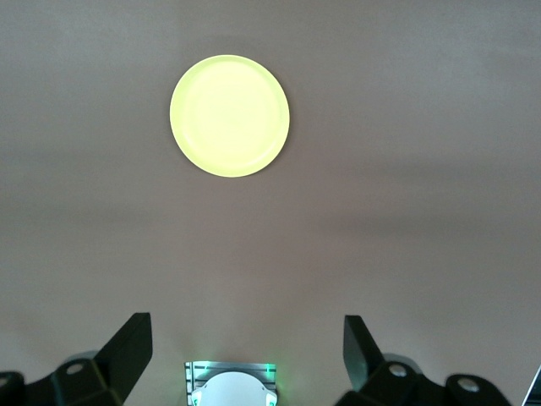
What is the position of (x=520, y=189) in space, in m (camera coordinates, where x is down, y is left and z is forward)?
(-0.025, -0.433, 0.566)

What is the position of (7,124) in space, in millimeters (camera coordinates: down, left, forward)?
(-129, 430, 525)

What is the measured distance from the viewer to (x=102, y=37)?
482 mm

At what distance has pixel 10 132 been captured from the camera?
0.529 meters

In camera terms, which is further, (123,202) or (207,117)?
(123,202)

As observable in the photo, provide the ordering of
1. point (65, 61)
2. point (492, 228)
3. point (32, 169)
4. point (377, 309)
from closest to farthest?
1. point (65, 61)
2. point (32, 169)
3. point (492, 228)
4. point (377, 309)

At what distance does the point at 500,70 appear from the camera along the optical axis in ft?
1.640

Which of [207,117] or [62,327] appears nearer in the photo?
[207,117]

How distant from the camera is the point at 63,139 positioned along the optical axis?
533mm

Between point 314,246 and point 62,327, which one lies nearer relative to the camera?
point 314,246

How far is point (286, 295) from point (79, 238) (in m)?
0.401

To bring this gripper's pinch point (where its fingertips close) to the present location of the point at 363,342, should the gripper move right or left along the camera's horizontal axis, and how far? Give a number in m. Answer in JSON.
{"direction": "right", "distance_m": 0.045}

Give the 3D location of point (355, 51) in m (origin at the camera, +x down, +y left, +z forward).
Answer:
(-0.231, -0.125, 0.490)

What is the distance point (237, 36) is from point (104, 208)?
0.366m

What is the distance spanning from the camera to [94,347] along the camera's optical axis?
682 millimetres

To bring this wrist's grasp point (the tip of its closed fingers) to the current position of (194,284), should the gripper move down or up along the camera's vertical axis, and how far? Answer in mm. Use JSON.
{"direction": "down", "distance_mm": 95}

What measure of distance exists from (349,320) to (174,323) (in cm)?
59.9

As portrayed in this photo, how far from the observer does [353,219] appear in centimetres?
58.4

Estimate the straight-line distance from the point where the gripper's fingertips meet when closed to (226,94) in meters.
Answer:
0.417

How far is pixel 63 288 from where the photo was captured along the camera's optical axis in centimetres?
63.2

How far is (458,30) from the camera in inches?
18.93

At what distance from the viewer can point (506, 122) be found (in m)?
0.527

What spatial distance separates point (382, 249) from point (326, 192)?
15.6 cm

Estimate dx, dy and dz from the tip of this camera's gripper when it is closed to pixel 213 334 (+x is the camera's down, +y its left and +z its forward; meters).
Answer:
(0.208, 0.111, 0.508)

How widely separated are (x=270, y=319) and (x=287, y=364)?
0.124 metres

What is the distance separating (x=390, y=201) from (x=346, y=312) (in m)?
0.243

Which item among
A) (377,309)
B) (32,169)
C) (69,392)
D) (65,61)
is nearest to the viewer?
(69,392)
